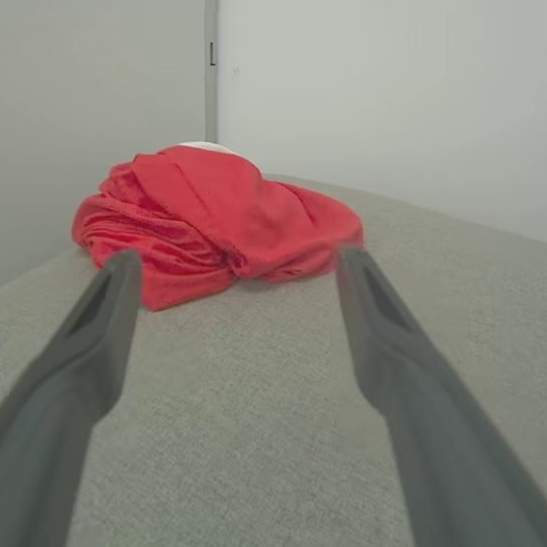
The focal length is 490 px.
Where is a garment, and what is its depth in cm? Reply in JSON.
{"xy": [214, 222], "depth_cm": 35.7}
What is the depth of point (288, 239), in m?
0.39
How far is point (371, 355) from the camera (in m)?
0.08
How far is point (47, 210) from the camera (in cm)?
63.9
